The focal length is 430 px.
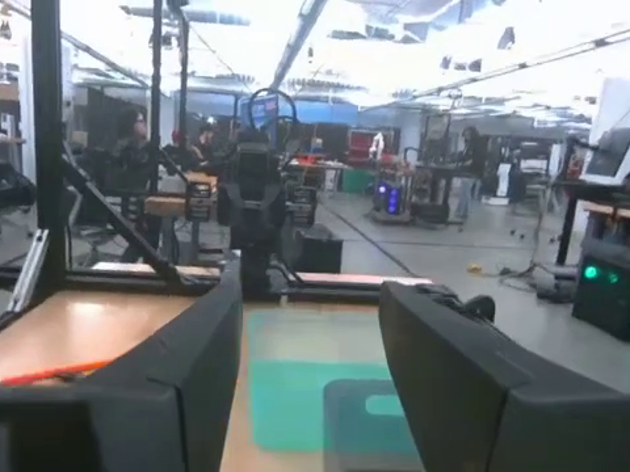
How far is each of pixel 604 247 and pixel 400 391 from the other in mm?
3976

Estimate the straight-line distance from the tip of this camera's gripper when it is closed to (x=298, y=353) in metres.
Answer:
0.49

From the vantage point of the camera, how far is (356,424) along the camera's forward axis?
370mm

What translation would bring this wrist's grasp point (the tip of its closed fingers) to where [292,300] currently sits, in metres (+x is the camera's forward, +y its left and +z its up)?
(0.665, 0.044, -0.099)

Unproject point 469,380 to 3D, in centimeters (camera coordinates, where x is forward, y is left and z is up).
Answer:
(6.8, -2.4, -2.2)

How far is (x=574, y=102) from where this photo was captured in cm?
469.2

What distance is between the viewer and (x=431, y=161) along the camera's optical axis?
4911mm

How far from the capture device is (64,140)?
0.67 meters

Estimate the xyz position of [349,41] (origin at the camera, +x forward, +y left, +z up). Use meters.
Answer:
(4.463, -0.351, 2.024)

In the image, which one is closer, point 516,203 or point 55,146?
point 55,146

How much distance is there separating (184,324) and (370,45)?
16.101ft

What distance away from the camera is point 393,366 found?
0.322 ft

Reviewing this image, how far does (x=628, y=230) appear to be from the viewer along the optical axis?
3.44 meters

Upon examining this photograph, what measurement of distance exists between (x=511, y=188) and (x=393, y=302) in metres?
5.36

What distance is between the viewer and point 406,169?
489.9 cm

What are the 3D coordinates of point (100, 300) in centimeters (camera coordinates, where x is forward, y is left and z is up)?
(68.7, 36.2, -11.0)

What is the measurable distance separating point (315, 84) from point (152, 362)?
473.3 centimetres

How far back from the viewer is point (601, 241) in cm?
352.0

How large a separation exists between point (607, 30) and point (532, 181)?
5.127 ft

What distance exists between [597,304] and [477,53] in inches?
109.96

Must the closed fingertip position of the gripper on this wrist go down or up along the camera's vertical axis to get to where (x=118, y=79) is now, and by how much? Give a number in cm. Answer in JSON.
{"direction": "up", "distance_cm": 130.9}

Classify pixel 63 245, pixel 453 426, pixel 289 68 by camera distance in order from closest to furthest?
pixel 453 426 → pixel 63 245 → pixel 289 68

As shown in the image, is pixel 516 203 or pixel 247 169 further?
pixel 516 203

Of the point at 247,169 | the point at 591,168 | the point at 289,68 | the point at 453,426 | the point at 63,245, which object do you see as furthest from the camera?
the point at 289,68

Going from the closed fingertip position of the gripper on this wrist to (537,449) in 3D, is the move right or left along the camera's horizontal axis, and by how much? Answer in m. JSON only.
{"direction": "right", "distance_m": 0.026}

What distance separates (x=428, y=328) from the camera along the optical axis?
0.08 metres
